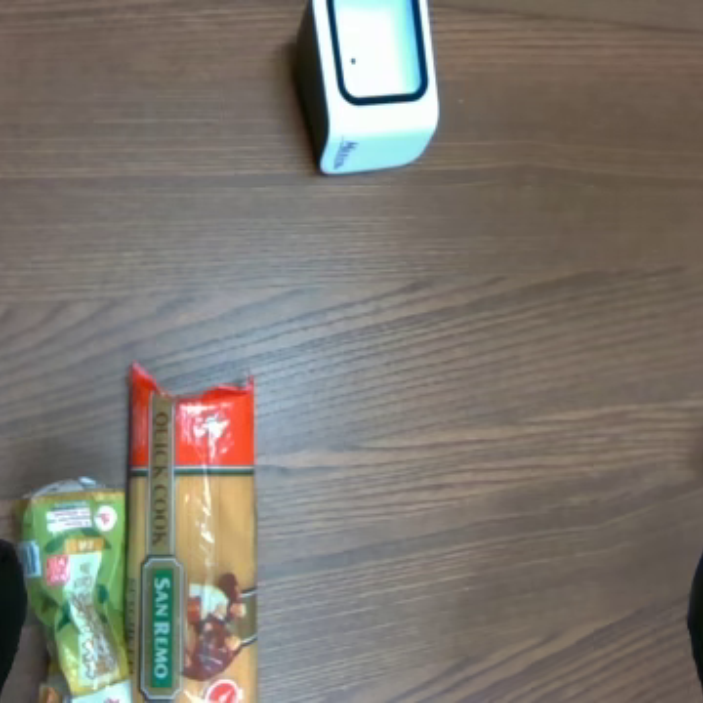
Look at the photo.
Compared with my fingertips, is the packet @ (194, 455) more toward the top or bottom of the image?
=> Top.
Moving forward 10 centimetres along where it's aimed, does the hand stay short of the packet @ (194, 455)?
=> Yes.
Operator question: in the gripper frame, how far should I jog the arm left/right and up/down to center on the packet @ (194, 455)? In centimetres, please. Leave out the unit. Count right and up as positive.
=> [-9.3, -15.4]
